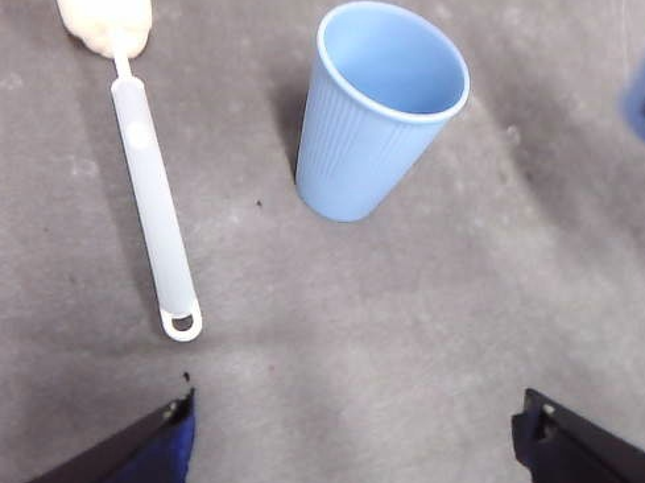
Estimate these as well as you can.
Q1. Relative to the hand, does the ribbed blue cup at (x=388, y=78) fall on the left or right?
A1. right

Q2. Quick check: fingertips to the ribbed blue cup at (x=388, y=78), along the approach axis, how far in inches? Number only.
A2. 10.2

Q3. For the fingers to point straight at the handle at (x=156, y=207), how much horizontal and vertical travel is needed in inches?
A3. left: 4.2; up: 0.0

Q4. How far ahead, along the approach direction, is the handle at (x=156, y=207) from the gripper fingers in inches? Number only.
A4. 7.9

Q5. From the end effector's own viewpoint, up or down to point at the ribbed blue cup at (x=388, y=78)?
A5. up

